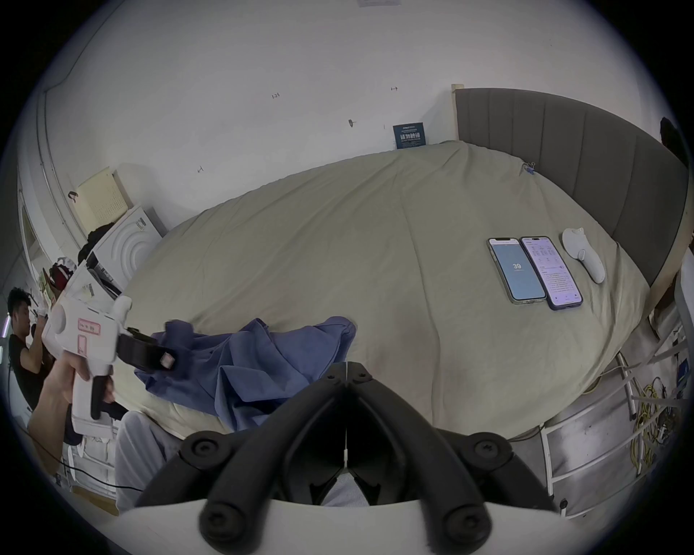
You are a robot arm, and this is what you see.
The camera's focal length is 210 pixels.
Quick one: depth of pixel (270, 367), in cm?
Roughly 23.2 cm.
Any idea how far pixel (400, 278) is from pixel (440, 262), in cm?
Roughly 7.7 cm.
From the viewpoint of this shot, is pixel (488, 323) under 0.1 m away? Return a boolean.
False
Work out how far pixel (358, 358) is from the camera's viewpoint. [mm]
Roughly 251 mm.
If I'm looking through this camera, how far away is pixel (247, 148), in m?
Roughly 0.959 m.
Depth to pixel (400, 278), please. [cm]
Roughly 32.3 cm.
